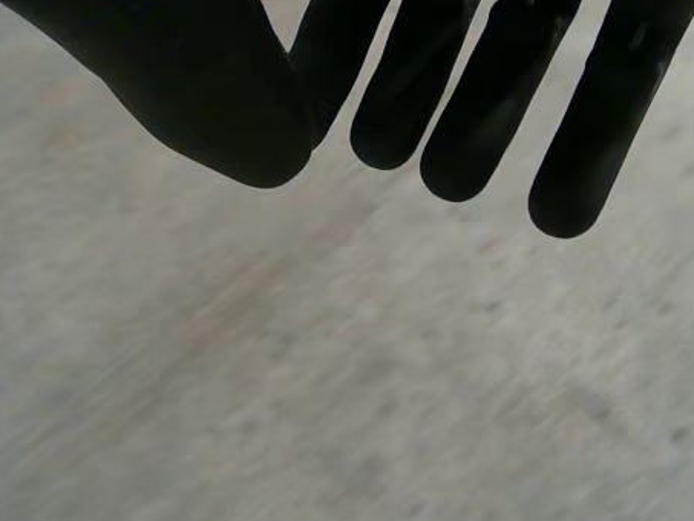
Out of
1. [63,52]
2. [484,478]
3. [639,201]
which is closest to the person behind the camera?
[484,478]

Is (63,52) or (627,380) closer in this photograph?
(627,380)

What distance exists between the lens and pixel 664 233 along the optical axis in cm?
57.1

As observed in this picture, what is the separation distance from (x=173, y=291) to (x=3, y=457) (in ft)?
0.606

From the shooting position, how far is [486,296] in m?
0.552

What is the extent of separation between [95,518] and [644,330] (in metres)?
0.483

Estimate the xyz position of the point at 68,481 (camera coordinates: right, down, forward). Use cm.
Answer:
(-22.1, 17.5, 50.1)

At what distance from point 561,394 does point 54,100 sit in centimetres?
60.0

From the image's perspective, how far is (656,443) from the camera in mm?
494

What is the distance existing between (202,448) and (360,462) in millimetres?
129

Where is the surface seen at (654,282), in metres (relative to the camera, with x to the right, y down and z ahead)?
(0.288, 0.021, 0.551)

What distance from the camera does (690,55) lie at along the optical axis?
2.170 feet

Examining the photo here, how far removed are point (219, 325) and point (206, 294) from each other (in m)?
0.033

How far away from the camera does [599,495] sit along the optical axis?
0.480m

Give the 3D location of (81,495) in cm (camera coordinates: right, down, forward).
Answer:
(-20.8, 18.4, 49.6)

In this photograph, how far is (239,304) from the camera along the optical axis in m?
0.558

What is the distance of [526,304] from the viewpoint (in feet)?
1.796

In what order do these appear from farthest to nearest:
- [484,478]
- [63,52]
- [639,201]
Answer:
[63,52] → [639,201] → [484,478]

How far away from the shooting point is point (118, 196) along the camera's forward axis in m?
0.610

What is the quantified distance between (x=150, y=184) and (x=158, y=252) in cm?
7.8

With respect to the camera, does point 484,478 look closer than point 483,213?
Yes

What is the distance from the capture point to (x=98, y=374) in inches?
21.11
